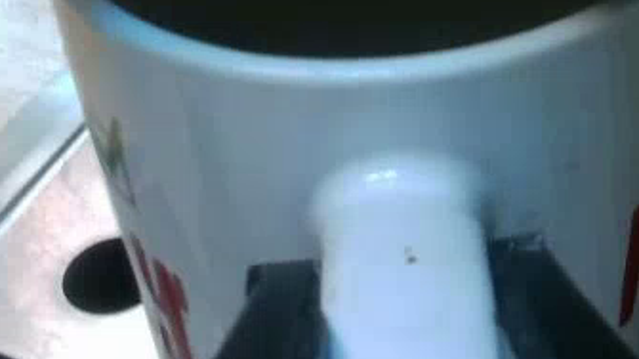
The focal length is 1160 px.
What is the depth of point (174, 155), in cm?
13.1
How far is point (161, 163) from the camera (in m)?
0.133
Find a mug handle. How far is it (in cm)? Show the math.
Location: (409, 298)
Endpoints: (328, 338), (496, 328)
Size in pixels = sqrt((496 - 328)^2 + (338 - 328)^2) = 168 px
Real size ≈ 1.5 cm
Depth = focal length * real size / size in pixels = 1160 * 1.5 / 168 = 10.4 cm
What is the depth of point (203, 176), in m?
0.130
